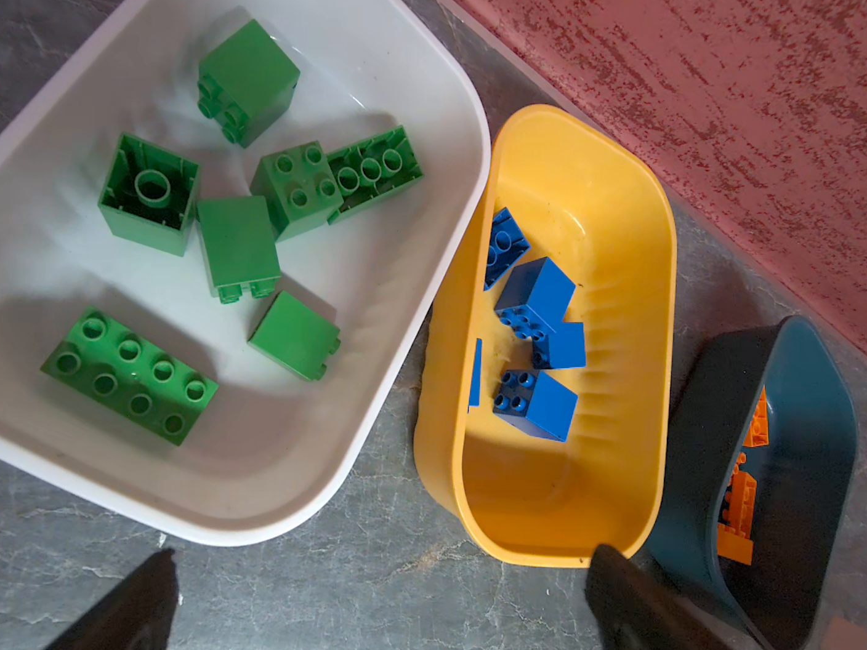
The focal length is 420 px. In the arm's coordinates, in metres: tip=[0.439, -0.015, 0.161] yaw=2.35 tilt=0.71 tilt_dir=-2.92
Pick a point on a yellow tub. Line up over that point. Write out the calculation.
Yellow tub: at (541, 500)
Going straight down, the gripper lands at: (279, 478)
Gap right in the image ≈ 0.195 m
Gap up in the image ≈ -0.037 m
Image right, in the arm's axes = (cos(yaw), sin(yaw)) = (cos(2.35), sin(2.35)) = (-0.703, 0.711)
Image up, in the arm's axes = (-sin(yaw), cos(yaw)) = (-0.711, -0.703)
Move = gap right × image right + gap up × image up = 0.195 × (-0.703, 0.711) + (-0.037) × (-0.711, -0.703) = (-0.111, 0.165) m
New position = tip + move = (0.439, -0.015) + (-0.111, 0.165) = (0.328, 0.150) m
Distance to move = √((-0.111)² + 0.165²) = 0.199 m
Lined up before the move (within 0.02 m)? 0.199 ≥ 0.02, so no
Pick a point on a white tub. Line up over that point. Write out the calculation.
White tub: at (12, 256)
Going straight down, the gripper lands at: (279, 478)
Gap right in the image ≈ -0.107 m
Gap up in the image ≈ 0.089 m
Image right, in the arm's axes = (cos(yaw), sin(yaw)) = (cos(2.35), sin(2.35)) = (-0.703, 0.711)
Image up, in the arm's axes = (-sin(yaw), cos(yaw)) = (-0.711, -0.703)
Move = gap right × image right + gap up × image up = -0.107 × (-0.703, 0.711) + 0.089 × (-0.711, -0.703) = (0.012, -0.139) m
New position = tip + move = (0.439, -0.015) + (0.012, -0.139) = (0.451, -0.154) m
Distance to move = √(0.012² + (-0.139)²) = 0.140 m
Lined up before the move (within 0.02 m)? 0.140 ≥ 0.02, so no
